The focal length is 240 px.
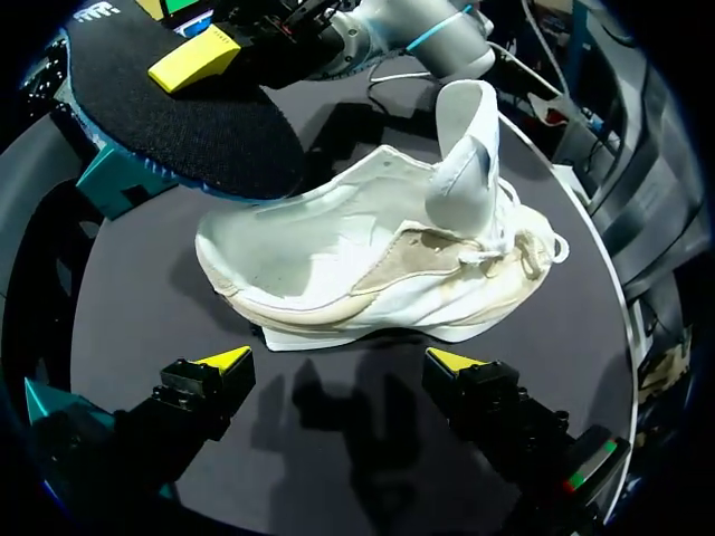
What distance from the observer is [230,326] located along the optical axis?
20.4 cm

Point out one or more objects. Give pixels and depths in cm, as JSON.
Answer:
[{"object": "tongue", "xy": [469, 144], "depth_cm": 6.2}]

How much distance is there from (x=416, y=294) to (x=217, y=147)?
0.117 metres

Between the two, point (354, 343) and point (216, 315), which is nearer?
point (354, 343)

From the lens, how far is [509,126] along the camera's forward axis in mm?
342

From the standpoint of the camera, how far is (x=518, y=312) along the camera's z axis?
18.4 cm

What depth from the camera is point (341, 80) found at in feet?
1.533

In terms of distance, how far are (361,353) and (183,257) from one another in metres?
0.246

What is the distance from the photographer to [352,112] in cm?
36.7

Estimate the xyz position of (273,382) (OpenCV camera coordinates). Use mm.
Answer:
(-66, 99, 178)

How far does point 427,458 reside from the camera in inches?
5.40

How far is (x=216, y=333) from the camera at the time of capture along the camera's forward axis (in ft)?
0.661

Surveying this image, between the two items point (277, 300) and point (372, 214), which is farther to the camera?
point (372, 214)

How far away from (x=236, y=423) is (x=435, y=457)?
0.569ft

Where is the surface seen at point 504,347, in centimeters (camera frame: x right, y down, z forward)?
(14.0, 7.3, 17.1)

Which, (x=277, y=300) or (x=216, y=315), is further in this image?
(x=216, y=315)

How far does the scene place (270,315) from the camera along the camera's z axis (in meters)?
0.123

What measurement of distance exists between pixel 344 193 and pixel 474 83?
0.338 feet
